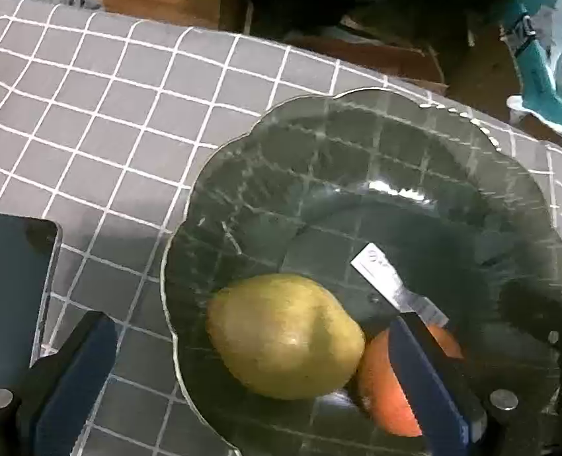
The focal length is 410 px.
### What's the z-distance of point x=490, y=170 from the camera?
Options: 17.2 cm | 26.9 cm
26.9 cm

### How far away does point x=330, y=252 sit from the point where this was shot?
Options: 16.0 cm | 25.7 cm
25.7 cm

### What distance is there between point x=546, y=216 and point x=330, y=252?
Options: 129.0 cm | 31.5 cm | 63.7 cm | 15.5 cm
15.5 cm

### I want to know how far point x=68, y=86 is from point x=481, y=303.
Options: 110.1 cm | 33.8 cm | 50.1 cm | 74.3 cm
33.8 cm

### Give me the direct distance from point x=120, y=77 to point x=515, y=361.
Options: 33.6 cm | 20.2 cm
33.6 cm

